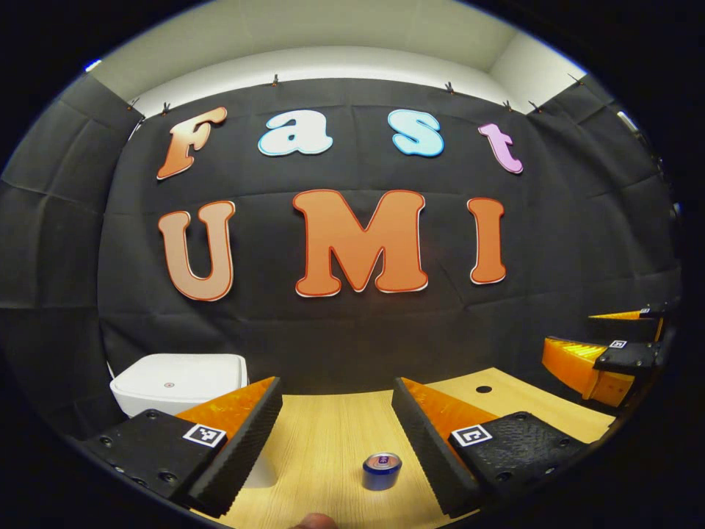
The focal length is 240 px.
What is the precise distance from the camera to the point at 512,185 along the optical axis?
727mm

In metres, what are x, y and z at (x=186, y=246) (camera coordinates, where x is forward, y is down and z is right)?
(0.610, -0.067, -0.525)

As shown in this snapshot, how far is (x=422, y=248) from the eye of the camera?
671 mm

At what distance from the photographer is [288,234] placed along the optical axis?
24.98 inches

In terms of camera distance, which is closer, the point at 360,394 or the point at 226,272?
the point at 226,272

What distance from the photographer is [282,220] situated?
24.93 inches

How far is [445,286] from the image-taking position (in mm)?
685

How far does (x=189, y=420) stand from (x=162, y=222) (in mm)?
812

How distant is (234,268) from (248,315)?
162 mm

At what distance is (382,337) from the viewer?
2.206 feet

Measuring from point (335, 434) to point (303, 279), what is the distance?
1.639 ft

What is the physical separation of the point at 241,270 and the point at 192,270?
182 mm

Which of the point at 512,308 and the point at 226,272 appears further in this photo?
the point at 512,308

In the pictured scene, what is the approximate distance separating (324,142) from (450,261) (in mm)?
594

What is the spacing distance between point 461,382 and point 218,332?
856 mm

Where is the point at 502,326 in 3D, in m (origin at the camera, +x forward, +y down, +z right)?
(0.727, 0.259, 0.571)

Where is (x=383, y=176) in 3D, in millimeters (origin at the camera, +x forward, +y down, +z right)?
(667, -302, 99)

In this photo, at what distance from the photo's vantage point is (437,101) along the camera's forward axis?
2.329ft

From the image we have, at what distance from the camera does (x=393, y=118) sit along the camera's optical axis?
68.2 cm

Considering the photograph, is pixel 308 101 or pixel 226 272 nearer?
pixel 226 272

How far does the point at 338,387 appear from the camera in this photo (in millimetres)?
669
